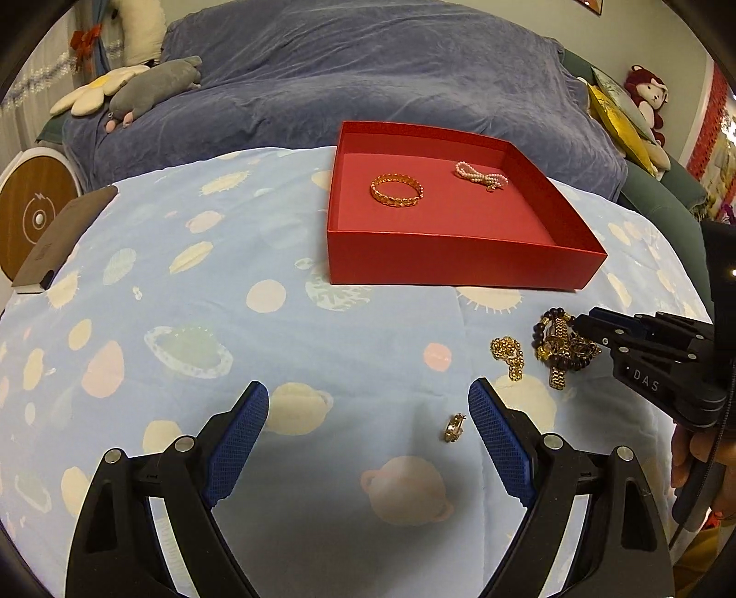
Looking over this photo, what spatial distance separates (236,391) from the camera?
0.502ft

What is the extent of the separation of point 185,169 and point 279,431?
39.4 cm

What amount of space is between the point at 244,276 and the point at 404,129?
27.7 cm

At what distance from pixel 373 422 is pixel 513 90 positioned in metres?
1.306

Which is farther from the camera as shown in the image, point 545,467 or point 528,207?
point 528,207

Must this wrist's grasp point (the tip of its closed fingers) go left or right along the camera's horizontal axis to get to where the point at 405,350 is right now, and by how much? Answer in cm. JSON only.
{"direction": "right", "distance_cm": 2.3}

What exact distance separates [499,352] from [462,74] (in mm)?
1184

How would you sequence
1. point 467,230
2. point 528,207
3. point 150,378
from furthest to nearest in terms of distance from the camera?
point 528,207
point 467,230
point 150,378

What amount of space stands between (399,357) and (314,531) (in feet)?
0.380

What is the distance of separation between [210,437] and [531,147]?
3.328 ft

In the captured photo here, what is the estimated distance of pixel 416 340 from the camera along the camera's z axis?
0.606 feet

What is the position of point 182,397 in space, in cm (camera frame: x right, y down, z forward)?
(-11.7, 5.5, 14.4)

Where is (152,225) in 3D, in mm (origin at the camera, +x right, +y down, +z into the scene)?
(-242, -94, 240)

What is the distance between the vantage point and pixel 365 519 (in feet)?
0.384

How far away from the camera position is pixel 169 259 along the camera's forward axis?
21.1 cm

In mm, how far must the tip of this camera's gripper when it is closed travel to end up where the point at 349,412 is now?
34

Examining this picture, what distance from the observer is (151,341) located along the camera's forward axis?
163 mm

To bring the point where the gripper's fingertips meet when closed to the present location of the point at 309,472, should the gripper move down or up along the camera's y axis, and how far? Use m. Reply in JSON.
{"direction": "down", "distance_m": 0.051}

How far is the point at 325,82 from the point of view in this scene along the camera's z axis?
2.213ft

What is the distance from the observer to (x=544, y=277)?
207mm

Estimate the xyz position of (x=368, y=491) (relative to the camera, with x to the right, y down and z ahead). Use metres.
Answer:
(0.000, 0.095, 0.127)

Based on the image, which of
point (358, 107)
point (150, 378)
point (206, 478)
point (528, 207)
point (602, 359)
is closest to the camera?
point (206, 478)

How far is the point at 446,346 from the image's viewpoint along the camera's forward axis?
184mm

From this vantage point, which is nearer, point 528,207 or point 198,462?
point 198,462

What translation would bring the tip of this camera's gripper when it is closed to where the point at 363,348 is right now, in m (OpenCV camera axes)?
(-0.004, -0.010, 0.048)

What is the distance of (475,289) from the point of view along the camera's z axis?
0.708 ft

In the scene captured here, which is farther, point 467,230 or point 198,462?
point 467,230
